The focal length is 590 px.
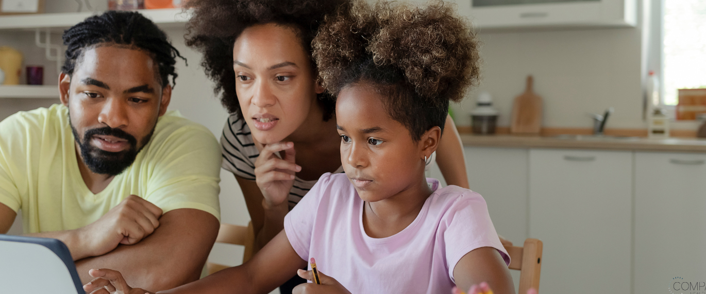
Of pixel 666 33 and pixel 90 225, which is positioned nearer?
pixel 90 225

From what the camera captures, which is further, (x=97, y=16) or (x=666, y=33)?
(x=666, y=33)

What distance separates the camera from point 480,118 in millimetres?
3208

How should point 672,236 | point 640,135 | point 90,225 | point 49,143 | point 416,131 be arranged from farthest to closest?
point 640,135, point 672,236, point 49,143, point 90,225, point 416,131

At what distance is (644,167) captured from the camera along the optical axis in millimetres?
2555

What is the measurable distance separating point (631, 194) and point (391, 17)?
6.81 ft

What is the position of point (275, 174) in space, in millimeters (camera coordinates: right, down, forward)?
(-154, 54, 1167)

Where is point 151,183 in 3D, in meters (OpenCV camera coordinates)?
(-0.42, 0.08, 1.23)

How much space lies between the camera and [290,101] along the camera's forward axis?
1052 mm

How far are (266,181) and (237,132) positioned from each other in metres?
0.21

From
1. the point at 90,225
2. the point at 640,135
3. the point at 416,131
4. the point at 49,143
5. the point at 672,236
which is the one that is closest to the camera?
the point at 416,131

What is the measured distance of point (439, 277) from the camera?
3.00ft

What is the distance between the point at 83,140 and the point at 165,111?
197 millimetres

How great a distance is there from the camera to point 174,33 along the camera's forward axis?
2301mm

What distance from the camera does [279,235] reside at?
107cm

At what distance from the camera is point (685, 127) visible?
9.87 feet

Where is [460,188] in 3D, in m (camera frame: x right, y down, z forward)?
(0.18, 0.07, 0.98)

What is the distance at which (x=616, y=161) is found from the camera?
260cm

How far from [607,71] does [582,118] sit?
0.27 m

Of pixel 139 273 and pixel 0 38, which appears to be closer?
pixel 139 273

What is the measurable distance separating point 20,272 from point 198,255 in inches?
19.3

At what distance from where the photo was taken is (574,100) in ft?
10.4

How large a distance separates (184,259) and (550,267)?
210 cm
